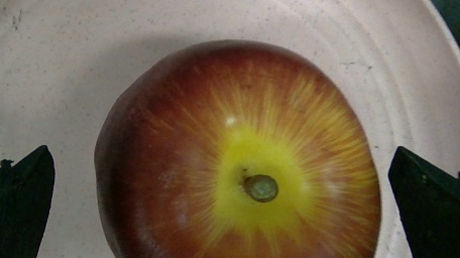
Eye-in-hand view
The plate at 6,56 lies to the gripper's left.
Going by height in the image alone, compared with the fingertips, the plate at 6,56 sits higher.
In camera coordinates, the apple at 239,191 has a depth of 0.089 meters.
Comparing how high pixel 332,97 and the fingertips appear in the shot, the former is higher.
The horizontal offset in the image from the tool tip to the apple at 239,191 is 0.003 meters to the right.
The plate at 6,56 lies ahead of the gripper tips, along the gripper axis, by 0.055 meters.
